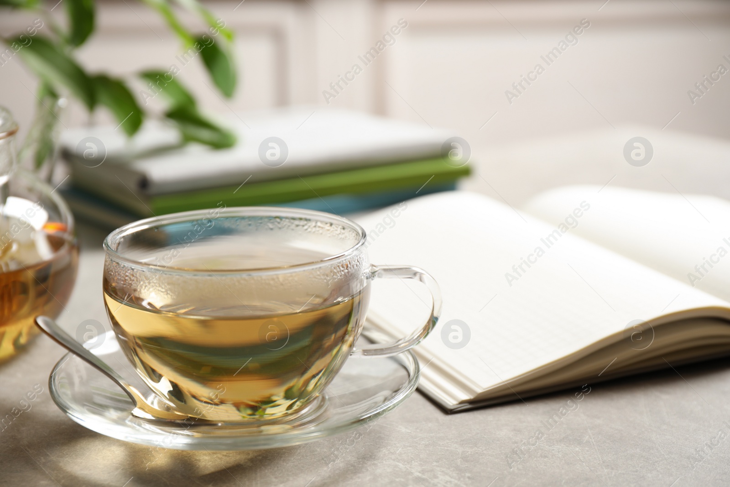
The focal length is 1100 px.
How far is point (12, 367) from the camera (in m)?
0.424
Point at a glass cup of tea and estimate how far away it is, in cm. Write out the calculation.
Position in the image: (246, 306)
Endpoints: (106, 306), (439, 306)
Apparent size = 439 - 106 = 333 px
Physical size ~ 10.7 cm
Distance = focal length * physical size / apparent size = 1100 * 10.7 / 333 = 35.3 cm
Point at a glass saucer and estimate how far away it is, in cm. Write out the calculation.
Position in the image: (323, 420)
Endpoints: (57, 405), (410, 394)
Apparent size = sqrt((410 - 57)**2 + (405 - 394)**2) = 353 px
Physical size ~ 11.6 cm
Distance = focal length * physical size / apparent size = 1100 * 11.6 / 353 = 36.1 cm
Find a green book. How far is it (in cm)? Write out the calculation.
Position in the image: (287, 187)
Endpoints: (76, 187), (468, 172)
Apparent size = sqrt((468 - 76)**2 + (187 - 172)**2) = 392 px
Physical size ~ 23.2 cm
Distance = focal length * physical size / apparent size = 1100 * 23.2 / 392 = 65.1 cm
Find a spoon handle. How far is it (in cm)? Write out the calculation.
Position in the image: (82, 352)
Endpoints: (36, 317), (138, 401)
Apparent size = sqrt((138 - 36)**2 + (401 - 317)**2) = 132 px
Physical size ~ 4.4 cm
Distance = focal length * physical size / apparent size = 1100 * 4.4 / 132 = 36.7 cm
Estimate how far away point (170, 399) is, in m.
0.361
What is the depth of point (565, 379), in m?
0.396
